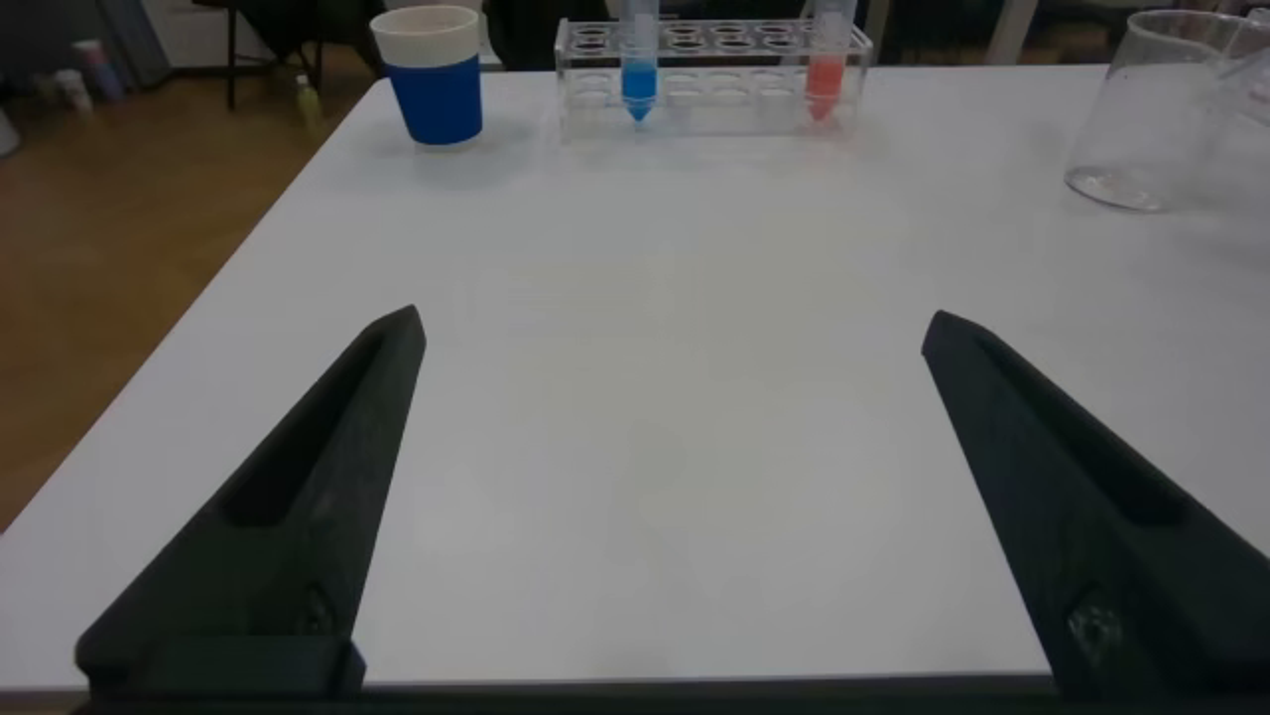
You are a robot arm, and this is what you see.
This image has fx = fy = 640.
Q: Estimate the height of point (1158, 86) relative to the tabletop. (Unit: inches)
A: Approx. 3 in.
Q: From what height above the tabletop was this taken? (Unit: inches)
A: Approx. 9 in.
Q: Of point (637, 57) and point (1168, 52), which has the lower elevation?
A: Point (637, 57).
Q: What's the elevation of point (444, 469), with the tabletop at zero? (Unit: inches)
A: Approx. 0 in.
